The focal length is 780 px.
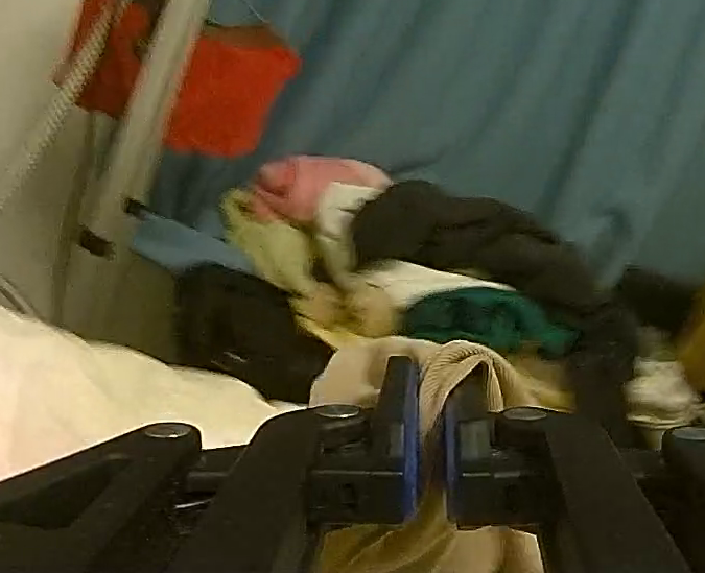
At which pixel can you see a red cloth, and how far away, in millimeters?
[227, 85], 1090 millimeters

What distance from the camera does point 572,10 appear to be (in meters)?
1.463

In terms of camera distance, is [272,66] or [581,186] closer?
[272,66]

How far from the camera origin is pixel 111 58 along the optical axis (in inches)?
38.88

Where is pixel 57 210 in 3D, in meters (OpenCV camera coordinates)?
(-0.580, -0.136, 1.454)

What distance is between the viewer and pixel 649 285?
5.671 ft

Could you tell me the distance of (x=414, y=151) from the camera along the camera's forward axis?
1549 millimetres

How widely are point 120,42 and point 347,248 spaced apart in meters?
0.470

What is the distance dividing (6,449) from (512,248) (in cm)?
94.3

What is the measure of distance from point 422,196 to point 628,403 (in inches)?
19.21

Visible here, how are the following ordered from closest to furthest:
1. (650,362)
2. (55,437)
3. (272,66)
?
(55,437), (272,66), (650,362)

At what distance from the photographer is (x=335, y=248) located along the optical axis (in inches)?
48.53

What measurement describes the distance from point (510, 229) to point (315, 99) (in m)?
0.477

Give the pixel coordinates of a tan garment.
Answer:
[439, 364]

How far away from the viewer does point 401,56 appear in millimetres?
1482

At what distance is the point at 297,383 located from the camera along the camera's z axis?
1023 millimetres

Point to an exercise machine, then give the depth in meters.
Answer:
(174,6), 0.879 meters

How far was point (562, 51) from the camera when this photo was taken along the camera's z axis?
150.8 cm

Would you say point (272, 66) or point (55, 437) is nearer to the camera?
point (55, 437)

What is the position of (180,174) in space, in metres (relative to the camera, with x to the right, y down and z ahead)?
(-0.322, -0.201, 1.417)
